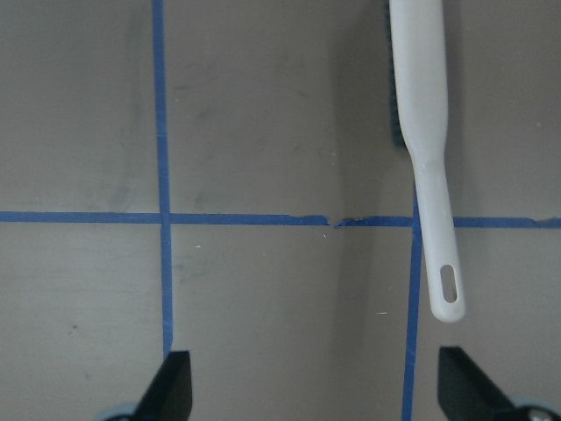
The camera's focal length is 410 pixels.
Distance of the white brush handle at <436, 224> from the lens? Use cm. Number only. 30.9
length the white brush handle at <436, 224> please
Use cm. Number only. 12.2
